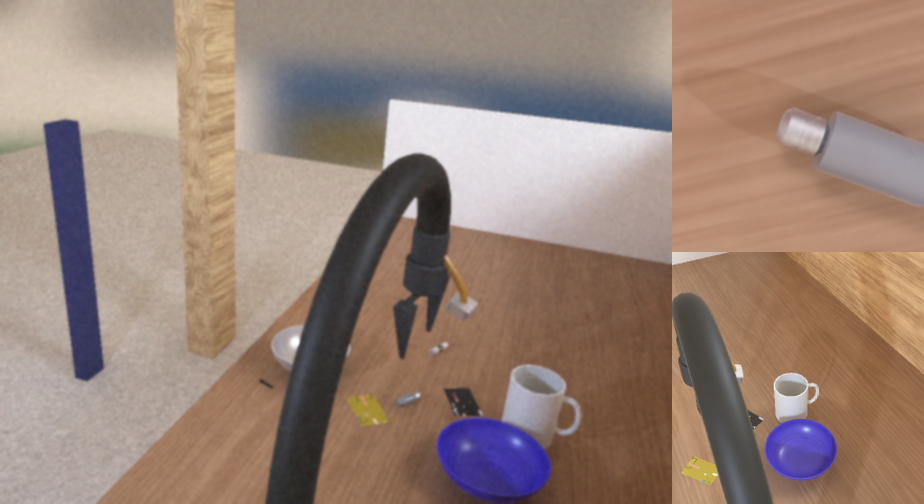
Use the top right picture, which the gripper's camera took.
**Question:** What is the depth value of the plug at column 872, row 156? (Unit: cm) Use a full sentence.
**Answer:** The depth of the plug at column 872, row 156 is 20.1 centimeters.

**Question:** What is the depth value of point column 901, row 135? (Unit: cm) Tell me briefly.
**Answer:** The depth of point column 901, row 135 is 21.8 centimeters.

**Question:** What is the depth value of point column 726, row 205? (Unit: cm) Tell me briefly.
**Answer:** The depth of point column 726, row 205 is 22.3 centimeters.

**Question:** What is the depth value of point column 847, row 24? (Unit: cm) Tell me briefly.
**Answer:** The depth of point column 847, row 24 is 20.9 centimeters.

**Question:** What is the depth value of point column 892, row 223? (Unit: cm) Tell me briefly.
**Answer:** The depth of point column 892, row 223 is 22.6 centimeters.

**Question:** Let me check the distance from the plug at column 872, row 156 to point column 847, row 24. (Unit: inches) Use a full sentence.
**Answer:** The plug at column 872, row 156 and point column 847, row 24 sit about 1.6 inches from each other.

